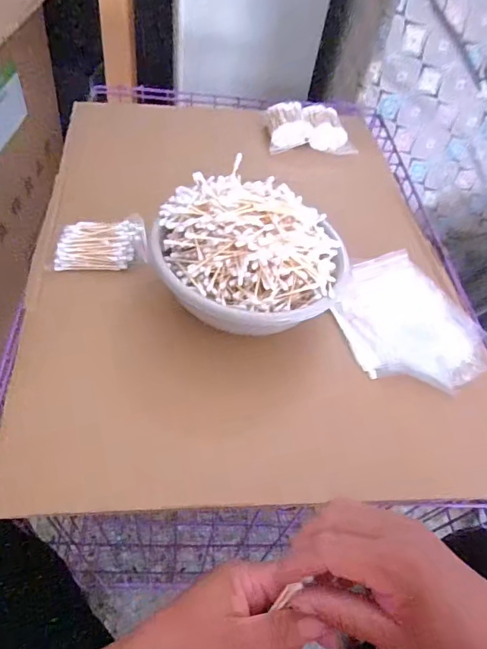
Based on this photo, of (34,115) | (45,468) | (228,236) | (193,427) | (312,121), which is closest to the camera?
(228,236)

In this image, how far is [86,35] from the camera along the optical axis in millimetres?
1132

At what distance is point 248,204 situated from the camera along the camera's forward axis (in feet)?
1.335

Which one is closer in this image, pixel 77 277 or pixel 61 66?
pixel 77 277

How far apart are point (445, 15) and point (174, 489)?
0.824 m

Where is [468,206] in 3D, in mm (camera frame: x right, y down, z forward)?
(483, -249, 1015)

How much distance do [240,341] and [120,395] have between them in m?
0.165

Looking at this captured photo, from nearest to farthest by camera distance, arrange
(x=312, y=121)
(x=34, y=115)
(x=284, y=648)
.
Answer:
(x=284, y=648)
(x=312, y=121)
(x=34, y=115)

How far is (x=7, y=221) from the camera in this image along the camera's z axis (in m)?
1.008

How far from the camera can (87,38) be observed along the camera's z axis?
3.735 feet

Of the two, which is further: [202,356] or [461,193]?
[461,193]

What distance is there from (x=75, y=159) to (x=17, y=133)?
1.845ft

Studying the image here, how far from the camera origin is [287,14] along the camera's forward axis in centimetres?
102.0

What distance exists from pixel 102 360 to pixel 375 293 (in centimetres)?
31.8

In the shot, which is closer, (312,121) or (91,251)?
(91,251)

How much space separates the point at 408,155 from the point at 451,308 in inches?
20.46

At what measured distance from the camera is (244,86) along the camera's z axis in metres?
1.119

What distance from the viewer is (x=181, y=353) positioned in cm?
54.9

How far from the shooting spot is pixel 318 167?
2.378 ft

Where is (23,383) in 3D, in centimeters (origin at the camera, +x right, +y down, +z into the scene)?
(-24.0, 6.4, 45.3)

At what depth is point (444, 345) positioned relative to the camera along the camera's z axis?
470 millimetres

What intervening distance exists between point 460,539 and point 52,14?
1.356 m

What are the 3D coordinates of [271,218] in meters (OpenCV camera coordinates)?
(0.023, -0.092, 0.401)
